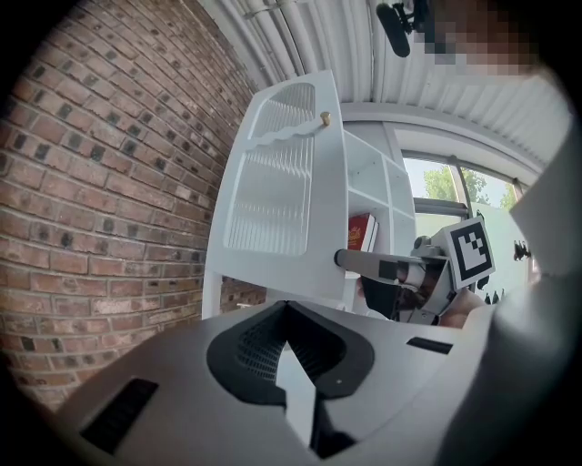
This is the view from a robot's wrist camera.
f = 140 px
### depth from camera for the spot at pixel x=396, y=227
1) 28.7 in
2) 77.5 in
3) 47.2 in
1

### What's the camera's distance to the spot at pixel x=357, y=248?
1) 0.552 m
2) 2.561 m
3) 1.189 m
1

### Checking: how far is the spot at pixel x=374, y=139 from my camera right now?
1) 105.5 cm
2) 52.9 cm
1

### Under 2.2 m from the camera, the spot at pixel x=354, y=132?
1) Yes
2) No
1

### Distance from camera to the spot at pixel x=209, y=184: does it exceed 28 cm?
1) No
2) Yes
2

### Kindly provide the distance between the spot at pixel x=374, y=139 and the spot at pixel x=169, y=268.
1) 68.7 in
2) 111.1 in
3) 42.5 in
1

